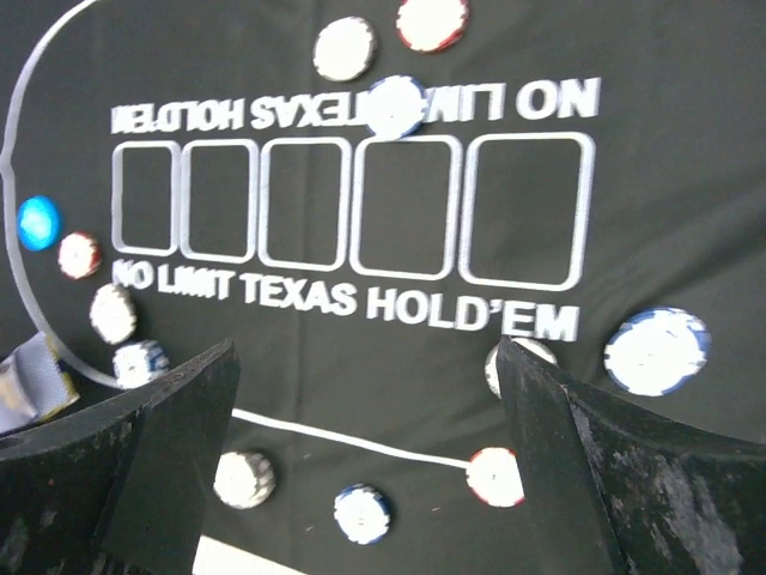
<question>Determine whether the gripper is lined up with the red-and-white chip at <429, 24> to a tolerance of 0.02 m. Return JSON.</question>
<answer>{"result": false}</answer>
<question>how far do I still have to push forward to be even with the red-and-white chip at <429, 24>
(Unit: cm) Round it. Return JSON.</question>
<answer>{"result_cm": 24}</answer>
